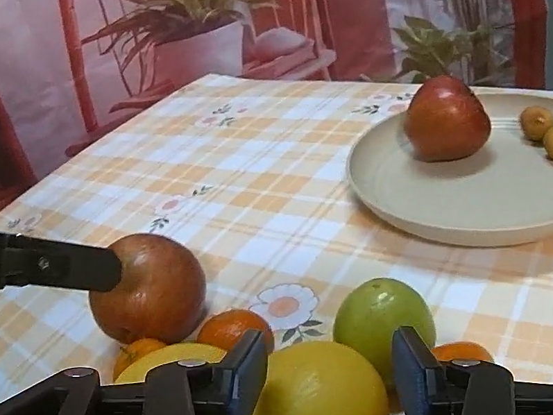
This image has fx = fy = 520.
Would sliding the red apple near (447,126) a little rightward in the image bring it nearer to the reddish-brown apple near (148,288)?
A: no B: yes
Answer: A
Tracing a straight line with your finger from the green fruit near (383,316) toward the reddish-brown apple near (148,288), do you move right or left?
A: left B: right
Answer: A
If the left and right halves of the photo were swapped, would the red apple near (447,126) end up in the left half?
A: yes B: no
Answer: A
